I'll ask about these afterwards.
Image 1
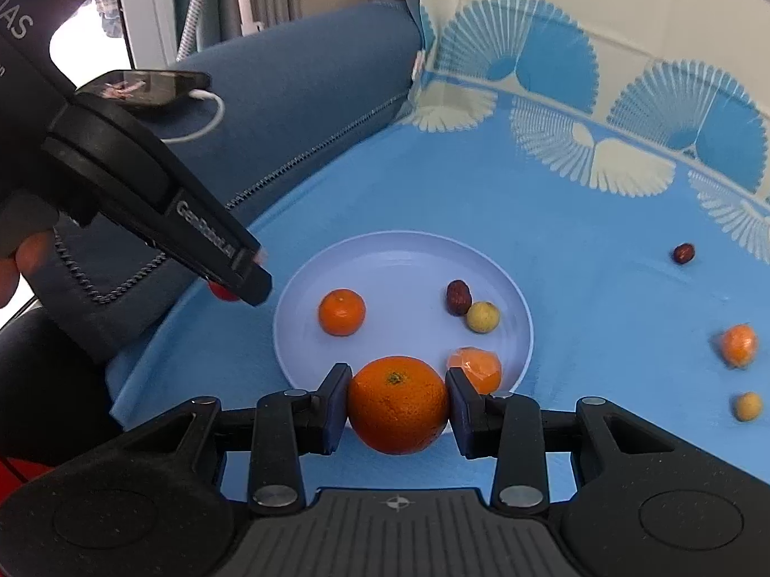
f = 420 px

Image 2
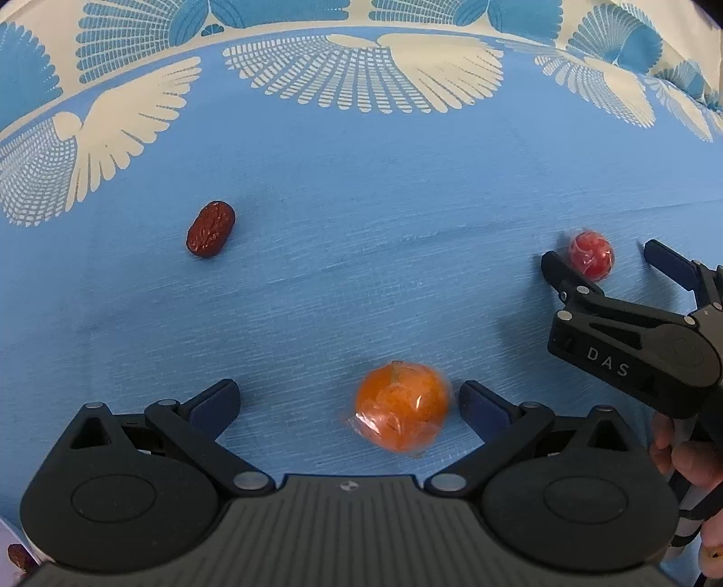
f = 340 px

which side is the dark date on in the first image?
Right.
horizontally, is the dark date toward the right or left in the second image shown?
Left.
